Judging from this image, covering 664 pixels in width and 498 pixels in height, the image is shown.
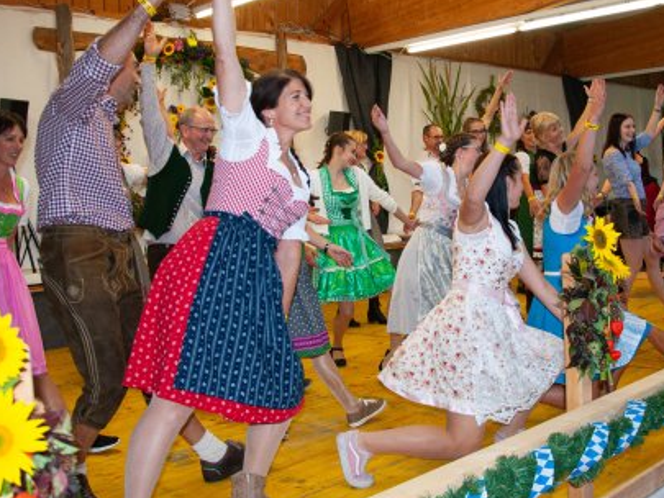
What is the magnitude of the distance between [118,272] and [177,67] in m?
5.92

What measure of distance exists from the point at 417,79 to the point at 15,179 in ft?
26.9

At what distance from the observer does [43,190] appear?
2558 mm

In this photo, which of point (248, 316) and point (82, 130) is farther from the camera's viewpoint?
point (82, 130)

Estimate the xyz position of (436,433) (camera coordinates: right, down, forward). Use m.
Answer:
(0.35, 0.62, 2.69)

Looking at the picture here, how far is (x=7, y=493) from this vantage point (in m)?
1.05

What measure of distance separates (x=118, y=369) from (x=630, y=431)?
1542 millimetres

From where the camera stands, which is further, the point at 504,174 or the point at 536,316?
the point at 536,316

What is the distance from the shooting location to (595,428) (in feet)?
6.38

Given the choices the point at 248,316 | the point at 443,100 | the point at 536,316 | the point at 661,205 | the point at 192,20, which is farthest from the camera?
the point at 443,100

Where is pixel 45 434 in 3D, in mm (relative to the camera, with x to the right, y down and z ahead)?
(-391, 254, 1131)

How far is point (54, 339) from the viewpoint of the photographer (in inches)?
261

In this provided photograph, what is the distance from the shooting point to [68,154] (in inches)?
98.7

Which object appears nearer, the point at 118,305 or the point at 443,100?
the point at 118,305

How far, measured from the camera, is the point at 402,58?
10.5m

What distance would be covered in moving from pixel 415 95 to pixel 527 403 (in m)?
8.28

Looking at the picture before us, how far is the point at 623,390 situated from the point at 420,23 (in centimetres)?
777

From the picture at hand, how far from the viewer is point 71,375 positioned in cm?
534

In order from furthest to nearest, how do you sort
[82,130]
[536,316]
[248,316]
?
[536,316] → [82,130] → [248,316]

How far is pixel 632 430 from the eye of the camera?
207cm

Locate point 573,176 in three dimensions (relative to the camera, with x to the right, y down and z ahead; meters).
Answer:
(0.99, -0.30, 3.24)

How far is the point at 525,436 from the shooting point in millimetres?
1846

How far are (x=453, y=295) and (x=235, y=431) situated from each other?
4.69 feet
